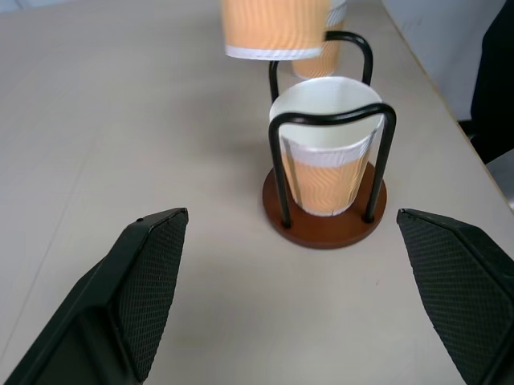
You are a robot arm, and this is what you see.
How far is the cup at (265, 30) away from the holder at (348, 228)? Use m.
Close to 0.159 m.
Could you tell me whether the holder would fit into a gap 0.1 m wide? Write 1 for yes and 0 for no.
1
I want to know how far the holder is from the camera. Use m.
Somewhere near 0.251 m.
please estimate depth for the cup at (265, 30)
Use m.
Roughly 0.157 m.
